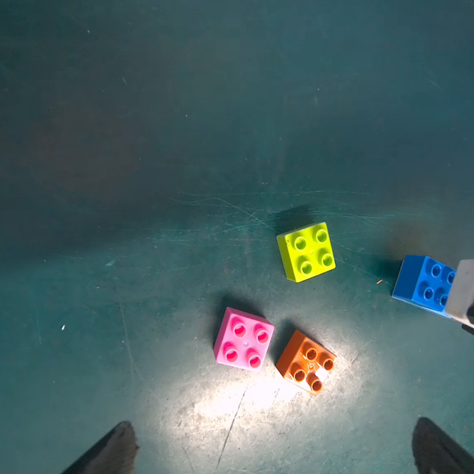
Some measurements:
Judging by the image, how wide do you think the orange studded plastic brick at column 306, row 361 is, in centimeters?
3.7 centimeters
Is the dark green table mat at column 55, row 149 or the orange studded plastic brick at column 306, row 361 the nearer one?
The dark green table mat
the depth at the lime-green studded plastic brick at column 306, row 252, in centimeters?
18.6 centimeters
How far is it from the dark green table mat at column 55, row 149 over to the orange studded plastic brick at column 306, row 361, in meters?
0.197 meters
